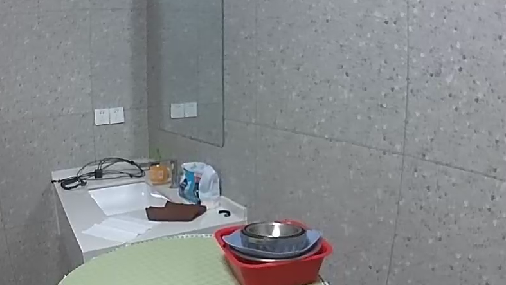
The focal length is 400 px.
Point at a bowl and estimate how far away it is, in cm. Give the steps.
Location: (281, 238)
Edge pixels: (241, 237), (307, 237)
Span in pixels = 307 − 241 = 66 px
Physical span ≈ 13.7 cm
Distance from the camera = focal length × physical span ÷ span in pixels = 400 × 13.7 ÷ 66 = 83.0 cm
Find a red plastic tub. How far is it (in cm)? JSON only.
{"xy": [256, 278], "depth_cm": 77.6}
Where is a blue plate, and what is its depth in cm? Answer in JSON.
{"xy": [314, 238], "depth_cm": 84.6}
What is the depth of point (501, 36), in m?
0.551
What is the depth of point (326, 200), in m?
1.071
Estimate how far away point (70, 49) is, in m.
1.981
